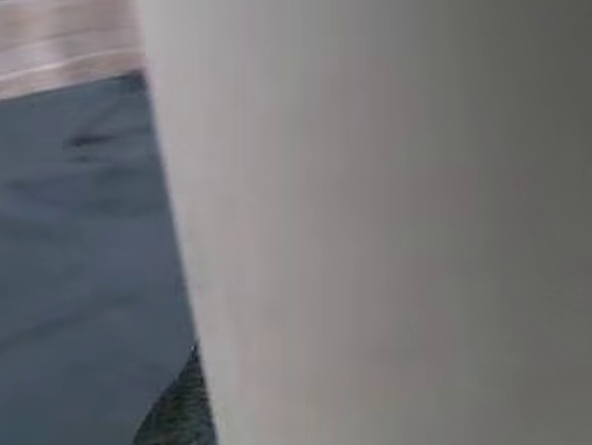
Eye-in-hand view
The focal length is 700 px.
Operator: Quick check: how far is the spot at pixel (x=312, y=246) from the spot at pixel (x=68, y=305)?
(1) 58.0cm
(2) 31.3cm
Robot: (2) 31.3cm
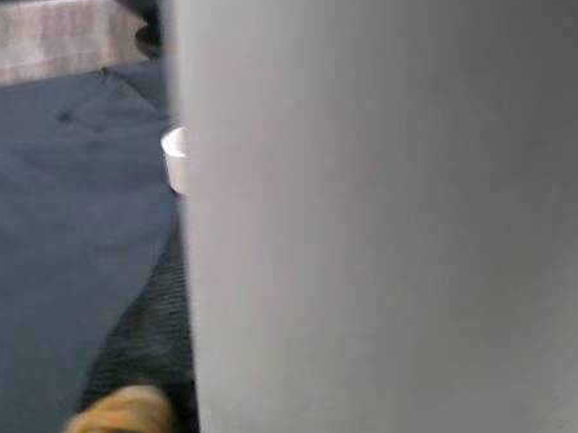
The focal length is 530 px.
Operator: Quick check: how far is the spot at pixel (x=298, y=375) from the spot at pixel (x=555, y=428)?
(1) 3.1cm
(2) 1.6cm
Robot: (1) 3.1cm
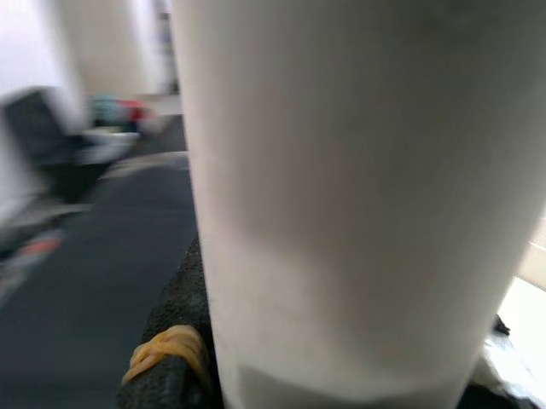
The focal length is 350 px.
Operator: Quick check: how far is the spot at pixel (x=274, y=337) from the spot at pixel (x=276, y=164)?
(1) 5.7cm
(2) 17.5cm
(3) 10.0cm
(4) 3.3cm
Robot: (4) 3.3cm
